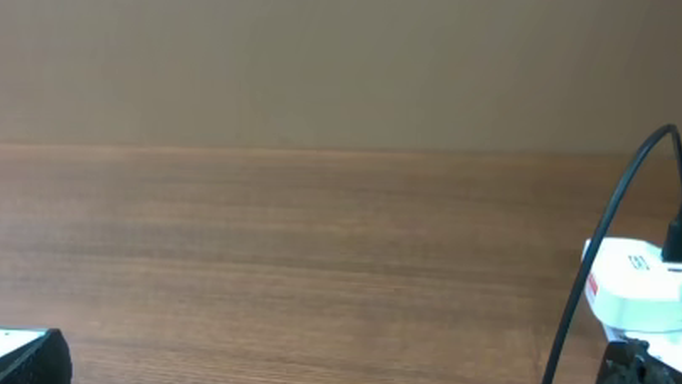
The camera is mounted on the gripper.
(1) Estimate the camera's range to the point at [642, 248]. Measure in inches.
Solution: 13.7
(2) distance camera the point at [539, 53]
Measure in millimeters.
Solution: 569
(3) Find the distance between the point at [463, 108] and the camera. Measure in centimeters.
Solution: 61.0
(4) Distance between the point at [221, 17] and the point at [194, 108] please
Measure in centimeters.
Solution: 11.8
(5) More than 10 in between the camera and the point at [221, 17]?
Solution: Yes.
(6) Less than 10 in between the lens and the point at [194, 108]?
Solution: No.
